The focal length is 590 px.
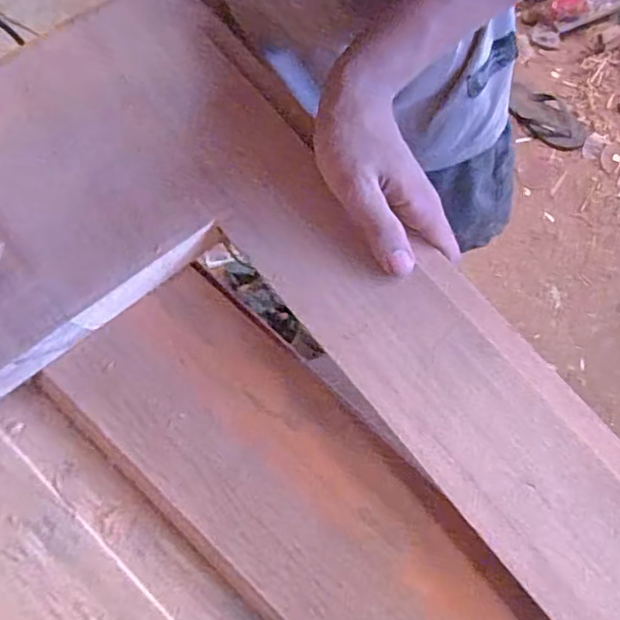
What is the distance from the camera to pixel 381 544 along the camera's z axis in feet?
1.065

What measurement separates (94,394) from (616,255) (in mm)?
1281

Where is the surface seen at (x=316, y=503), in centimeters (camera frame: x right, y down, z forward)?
(0.8, 10.7, 33.6)

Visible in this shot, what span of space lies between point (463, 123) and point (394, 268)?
0.259m

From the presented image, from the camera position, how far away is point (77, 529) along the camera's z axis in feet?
1.188

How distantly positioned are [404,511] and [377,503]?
15mm

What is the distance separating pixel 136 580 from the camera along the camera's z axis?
35.0cm

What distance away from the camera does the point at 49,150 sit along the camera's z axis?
401 millimetres

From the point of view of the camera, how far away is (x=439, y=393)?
1.032ft

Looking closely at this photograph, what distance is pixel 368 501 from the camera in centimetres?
33.1

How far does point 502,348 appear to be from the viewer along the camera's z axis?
0.318 metres

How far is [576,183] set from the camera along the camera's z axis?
1.375 m

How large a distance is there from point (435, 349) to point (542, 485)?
9.2 centimetres

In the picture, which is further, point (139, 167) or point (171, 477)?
point (139, 167)

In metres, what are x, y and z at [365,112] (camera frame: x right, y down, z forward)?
(0.036, -0.117, 0.341)

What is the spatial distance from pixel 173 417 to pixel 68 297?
0.293ft

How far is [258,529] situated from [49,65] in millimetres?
331

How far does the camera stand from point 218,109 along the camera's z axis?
0.402 metres

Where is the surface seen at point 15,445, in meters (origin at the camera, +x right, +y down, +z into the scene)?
(-0.160, 0.076, 0.383)
